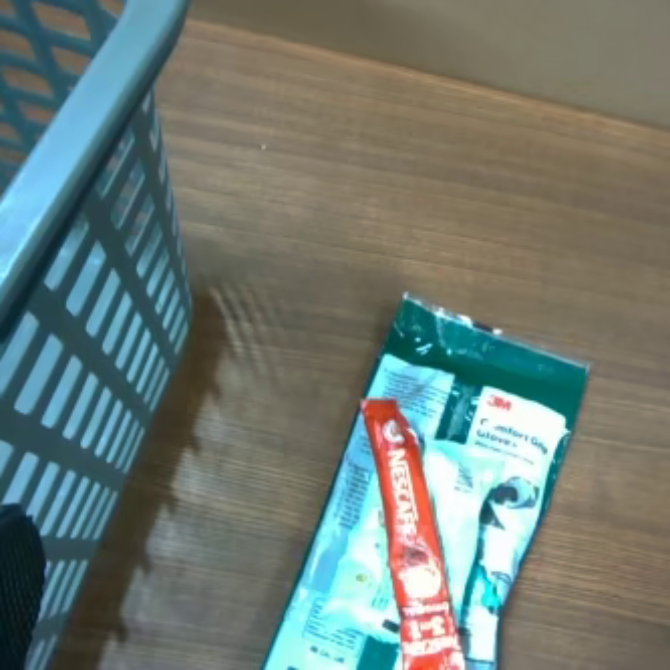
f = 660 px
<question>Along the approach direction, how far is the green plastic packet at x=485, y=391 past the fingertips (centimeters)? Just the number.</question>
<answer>29.5</answer>
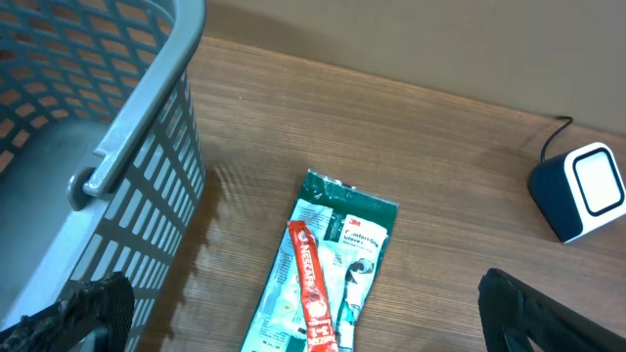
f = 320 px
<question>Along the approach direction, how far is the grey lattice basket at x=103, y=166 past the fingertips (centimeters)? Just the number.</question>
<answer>6.6</answer>
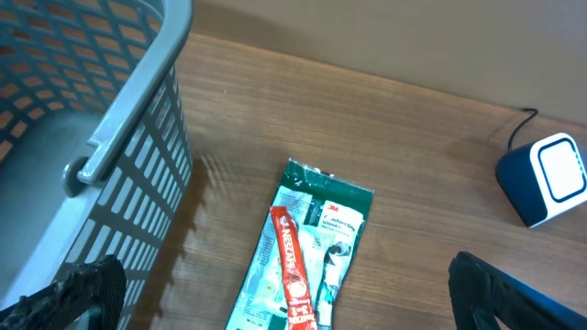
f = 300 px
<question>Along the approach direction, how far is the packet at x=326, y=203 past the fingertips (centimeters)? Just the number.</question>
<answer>29.4</answer>
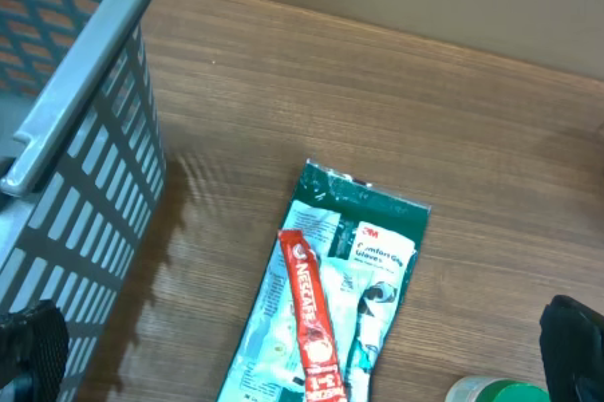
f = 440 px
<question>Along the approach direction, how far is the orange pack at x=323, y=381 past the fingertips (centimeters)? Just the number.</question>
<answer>16.6</answer>
